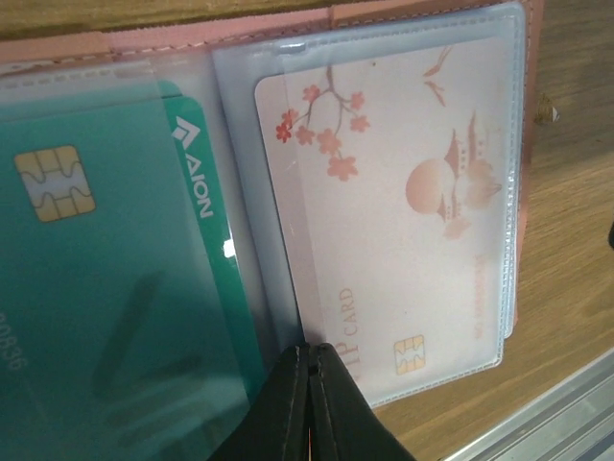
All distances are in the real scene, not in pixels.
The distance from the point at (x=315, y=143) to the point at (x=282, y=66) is 1.5cm.
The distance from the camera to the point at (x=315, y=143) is 7.5cm.
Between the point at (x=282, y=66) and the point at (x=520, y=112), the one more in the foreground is the point at (x=282, y=66).
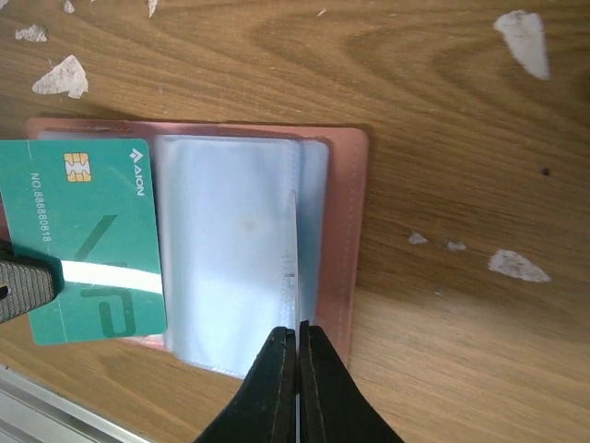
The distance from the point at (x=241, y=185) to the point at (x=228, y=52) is 5.1cm.
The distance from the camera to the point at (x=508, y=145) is 11.4cm.
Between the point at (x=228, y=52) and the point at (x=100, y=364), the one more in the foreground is the point at (x=228, y=52).
